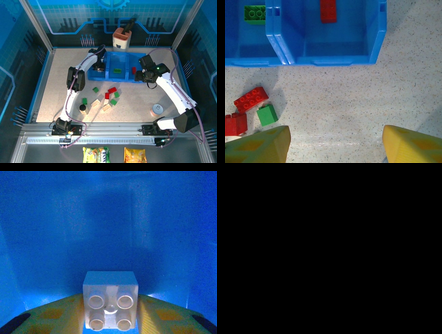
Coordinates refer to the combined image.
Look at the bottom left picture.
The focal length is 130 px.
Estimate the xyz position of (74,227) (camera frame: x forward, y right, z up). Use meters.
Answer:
(0.083, -0.022, 0.016)

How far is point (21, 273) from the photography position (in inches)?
3.66

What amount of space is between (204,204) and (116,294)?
0.073 meters

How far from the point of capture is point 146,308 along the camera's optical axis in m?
0.069

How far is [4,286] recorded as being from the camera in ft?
0.290

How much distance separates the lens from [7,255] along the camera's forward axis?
0.088 meters

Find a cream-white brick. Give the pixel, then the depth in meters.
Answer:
[110, 305], 0.081 meters

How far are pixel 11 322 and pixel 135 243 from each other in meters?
0.076

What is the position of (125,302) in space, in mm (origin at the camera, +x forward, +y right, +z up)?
(77, 10, -29)

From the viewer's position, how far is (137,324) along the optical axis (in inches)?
4.12

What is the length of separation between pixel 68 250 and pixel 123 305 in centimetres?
4.9

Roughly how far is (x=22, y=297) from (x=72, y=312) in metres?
0.059

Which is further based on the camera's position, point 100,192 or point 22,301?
point 22,301

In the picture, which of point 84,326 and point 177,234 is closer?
point 177,234

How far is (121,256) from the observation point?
0.291 ft

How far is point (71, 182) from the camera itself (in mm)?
76

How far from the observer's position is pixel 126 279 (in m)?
0.082
